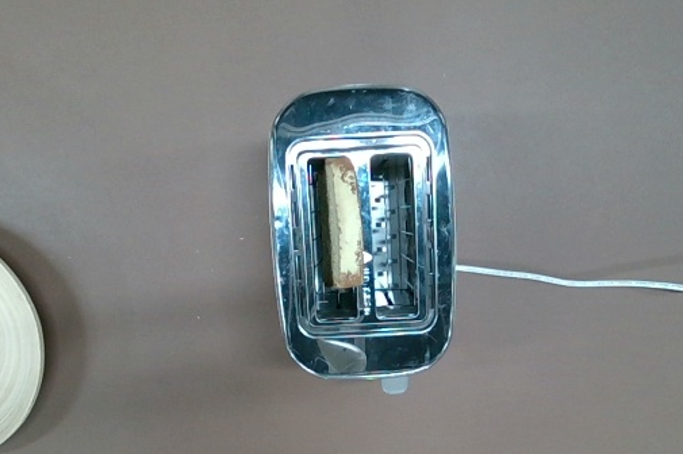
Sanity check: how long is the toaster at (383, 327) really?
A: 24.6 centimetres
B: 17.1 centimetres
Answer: A
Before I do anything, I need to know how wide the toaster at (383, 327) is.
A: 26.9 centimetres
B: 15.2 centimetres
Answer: B
